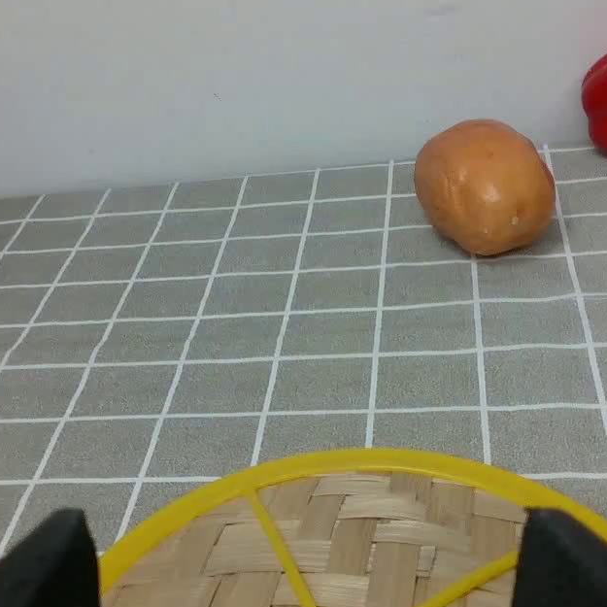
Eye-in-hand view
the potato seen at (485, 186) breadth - 2.6 in.
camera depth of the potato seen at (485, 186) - 17.5 in.
